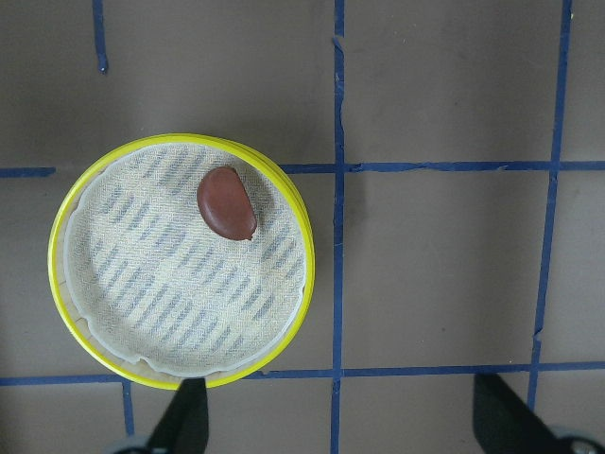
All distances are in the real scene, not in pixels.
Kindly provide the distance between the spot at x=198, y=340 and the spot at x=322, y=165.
218 mm
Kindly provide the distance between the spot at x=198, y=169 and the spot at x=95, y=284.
139 mm
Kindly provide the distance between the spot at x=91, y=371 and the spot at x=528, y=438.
510 mm
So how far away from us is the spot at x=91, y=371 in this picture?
505 mm
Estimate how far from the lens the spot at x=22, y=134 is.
452 mm
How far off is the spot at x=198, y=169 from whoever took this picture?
381 mm
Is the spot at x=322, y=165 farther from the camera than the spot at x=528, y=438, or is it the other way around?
The spot at x=322, y=165
